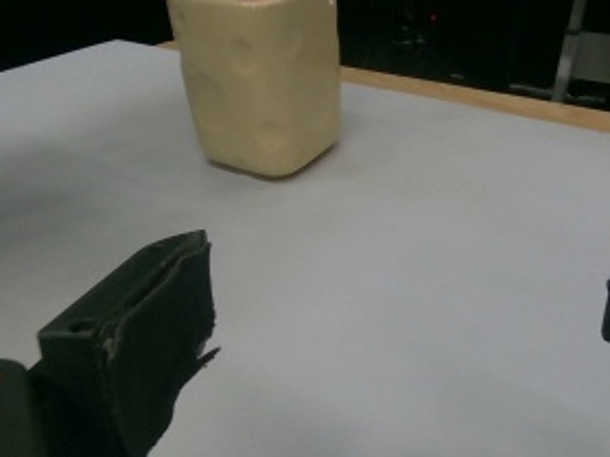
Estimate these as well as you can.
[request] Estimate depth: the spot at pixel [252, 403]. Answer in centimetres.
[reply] 18 cm
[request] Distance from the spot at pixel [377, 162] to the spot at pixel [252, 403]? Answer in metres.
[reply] 0.20 m
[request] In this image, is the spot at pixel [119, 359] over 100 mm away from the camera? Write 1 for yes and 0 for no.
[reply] 0
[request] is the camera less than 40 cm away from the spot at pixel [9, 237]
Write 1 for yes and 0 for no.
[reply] 1
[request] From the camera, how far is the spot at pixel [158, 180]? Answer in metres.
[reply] 0.33 m
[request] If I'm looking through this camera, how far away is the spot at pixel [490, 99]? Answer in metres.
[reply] 0.46 m
